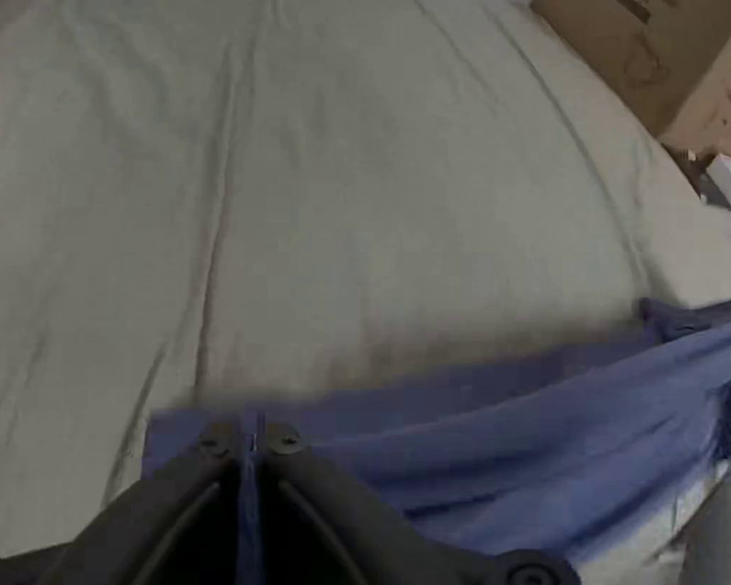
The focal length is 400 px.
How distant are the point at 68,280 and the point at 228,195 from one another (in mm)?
141

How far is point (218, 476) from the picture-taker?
0.272 ft

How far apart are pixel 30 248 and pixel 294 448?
266 millimetres

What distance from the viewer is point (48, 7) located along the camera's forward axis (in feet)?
1.25

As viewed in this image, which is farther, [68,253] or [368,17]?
[368,17]

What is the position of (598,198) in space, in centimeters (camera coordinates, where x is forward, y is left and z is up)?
(48.9, -32.0, 11.3)

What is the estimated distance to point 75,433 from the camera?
7.24 inches

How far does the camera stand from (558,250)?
1.319 feet

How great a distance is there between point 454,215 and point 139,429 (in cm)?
31.1

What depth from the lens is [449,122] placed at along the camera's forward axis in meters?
0.45

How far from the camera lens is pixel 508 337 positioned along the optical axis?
0.33m

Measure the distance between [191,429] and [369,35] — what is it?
56.7 cm

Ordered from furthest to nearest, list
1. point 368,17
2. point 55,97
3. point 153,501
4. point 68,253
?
point 368,17 → point 55,97 → point 68,253 → point 153,501

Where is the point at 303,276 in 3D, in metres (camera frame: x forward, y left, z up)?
(0.289, 0.044, 0.011)

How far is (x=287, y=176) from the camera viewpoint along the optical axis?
33.2cm

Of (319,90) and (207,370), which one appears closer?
(207,370)

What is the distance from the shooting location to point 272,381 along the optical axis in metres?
0.24

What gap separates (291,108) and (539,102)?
428 millimetres

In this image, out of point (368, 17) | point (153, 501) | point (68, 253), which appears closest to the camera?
point (153, 501)

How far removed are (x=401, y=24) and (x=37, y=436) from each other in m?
0.72

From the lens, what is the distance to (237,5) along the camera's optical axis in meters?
0.48

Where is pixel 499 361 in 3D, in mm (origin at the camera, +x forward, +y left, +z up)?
(311, -106, -54)

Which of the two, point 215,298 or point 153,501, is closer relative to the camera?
point 153,501
